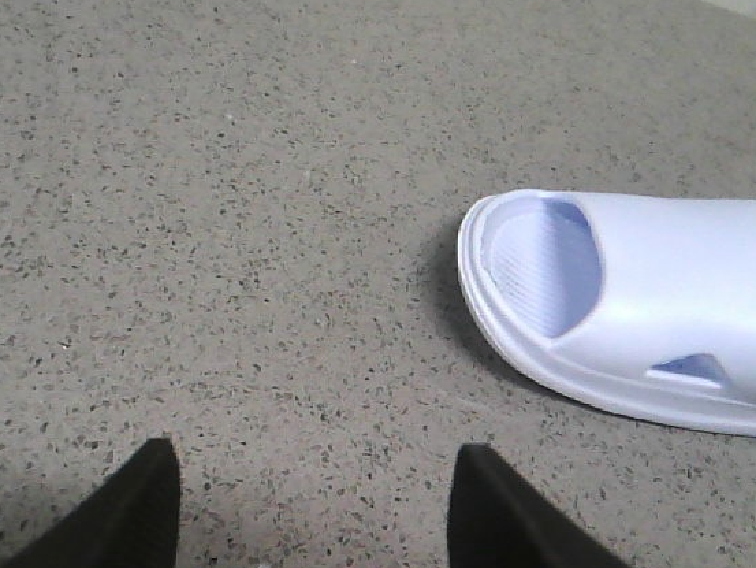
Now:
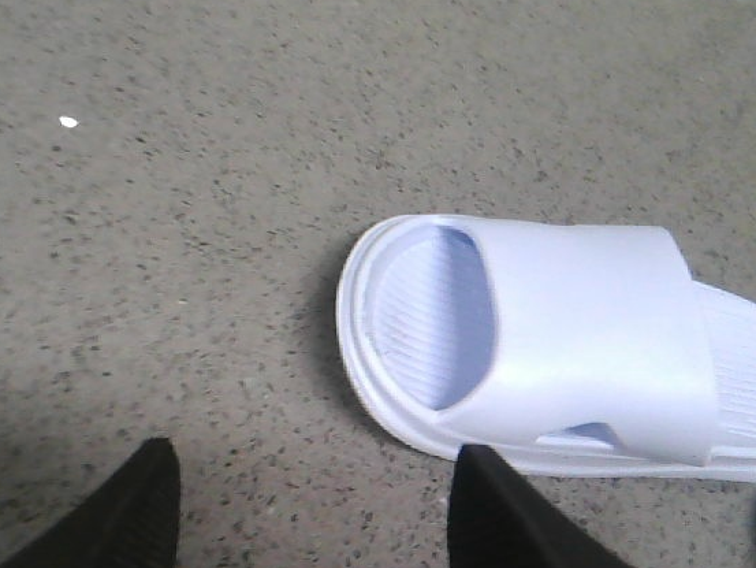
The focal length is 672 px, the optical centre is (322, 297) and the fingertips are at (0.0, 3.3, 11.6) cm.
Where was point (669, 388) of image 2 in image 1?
out of view
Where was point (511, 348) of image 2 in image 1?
[617, 286]
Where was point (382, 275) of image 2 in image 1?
[495, 230]
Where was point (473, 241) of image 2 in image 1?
[577, 208]
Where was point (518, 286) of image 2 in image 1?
[622, 239]
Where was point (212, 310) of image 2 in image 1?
[347, 261]
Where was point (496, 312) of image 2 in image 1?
[602, 258]
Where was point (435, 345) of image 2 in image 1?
[545, 292]
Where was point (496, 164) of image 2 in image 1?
[593, 166]
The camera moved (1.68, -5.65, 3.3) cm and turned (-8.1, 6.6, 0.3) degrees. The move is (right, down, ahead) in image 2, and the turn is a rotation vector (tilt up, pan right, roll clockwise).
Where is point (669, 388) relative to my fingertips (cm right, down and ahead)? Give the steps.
Match in image 1: out of view, so can't triangulate
Depth by eye ≈ 22.5 cm
Right of the camera = (x − centre x) × depth ÷ focal length = (669 − 322) × 22.5 ÷ 672 = 11.6 cm
Down from the camera = (y − centre y) × depth ÷ focal length = (388 − 297) × 22.5 ÷ 672 = 3.0 cm
Offset = (right, down, depth) − fingertips = (11.6, 3.0, 22.5) − (0.0, 3.3, 11.6) = (11.6, -0.3, 10.9) cm
Between the fingers? no
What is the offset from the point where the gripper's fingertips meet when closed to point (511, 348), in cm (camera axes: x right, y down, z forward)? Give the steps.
Match in image 1: (617, 286)
Lens distortion: small
With the camera's turn undone = (617, 286) rotated by (8.1, -6.6, -0.3) degrees = (531, 191)
Parallax in y = 191 − 348 = -157 px
Pixels from centre = 191 − 297 = -106 px
Depth = (focal length × move down − pixels from centre × move ahead) ÷ parallax = (672 × (-5.65) − (-106) × 3.3) ÷ (-157) = (-3796.8 − (-349.8)) ÷ (-157) = -3447 ÷ (-157) = 22.0 cm
Right of the camera = (x − centre x) × depth ÷ focal length = (511 − 322) × 22.0 ÷ 672 = 6.2 cm
Down from the camera = (y − centre y) × depth ÷ focal length = (348 − 297) × 22.0 ÷ 672 = 1.7 cm
Offset = (right, down, depth) − fingertips = (6.2, 1.7, 22.0) − (0.0, 3.3, 11.6) = (6.2, -1.6, 10.4) cm
Between the fingers? no
